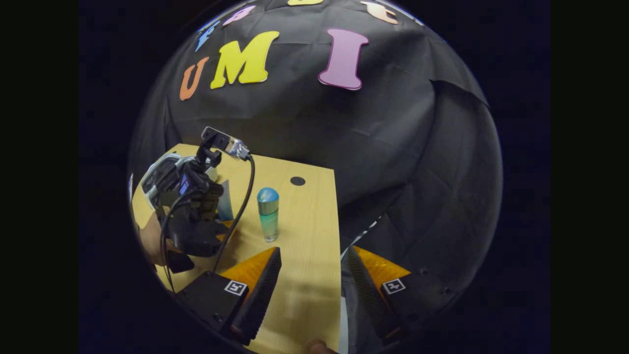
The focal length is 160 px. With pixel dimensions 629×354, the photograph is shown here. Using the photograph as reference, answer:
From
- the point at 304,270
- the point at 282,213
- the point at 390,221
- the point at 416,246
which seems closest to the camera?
the point at 304,270

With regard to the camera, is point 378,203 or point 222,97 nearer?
point 222,97

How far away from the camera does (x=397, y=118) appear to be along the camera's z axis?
1.747 feet

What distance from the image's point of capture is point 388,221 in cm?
80.9

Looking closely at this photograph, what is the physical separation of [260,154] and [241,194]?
0.32 metres

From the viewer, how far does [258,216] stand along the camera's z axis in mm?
433

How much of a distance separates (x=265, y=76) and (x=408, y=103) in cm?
59.4

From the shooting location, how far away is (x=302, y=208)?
485 millimetres

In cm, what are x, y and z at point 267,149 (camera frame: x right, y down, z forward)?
(-20.4, -22.4, 70.4)

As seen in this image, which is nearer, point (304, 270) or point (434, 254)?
point (304, 270)

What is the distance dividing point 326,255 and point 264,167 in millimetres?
458

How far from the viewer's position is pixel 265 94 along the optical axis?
1.744 feet

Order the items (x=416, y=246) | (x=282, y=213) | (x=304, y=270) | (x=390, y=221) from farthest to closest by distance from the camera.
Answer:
(x=390, y=221) → (x=416, y=246) → (x=282, y=213) → (x=304, y=270)

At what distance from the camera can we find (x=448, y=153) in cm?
45.0

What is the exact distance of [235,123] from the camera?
0.62m

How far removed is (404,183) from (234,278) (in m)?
0.83

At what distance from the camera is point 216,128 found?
2.112 ft

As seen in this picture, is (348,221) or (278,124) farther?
(348,221)

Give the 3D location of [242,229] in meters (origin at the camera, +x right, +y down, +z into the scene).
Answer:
(-0.184, 0.113, 0.387)

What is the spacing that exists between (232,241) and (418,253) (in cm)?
71.9

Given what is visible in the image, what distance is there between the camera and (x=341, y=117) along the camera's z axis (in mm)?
570

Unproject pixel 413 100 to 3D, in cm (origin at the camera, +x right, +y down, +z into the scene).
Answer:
(41.5, -42.8, 46.6)

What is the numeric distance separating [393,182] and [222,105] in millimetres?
926
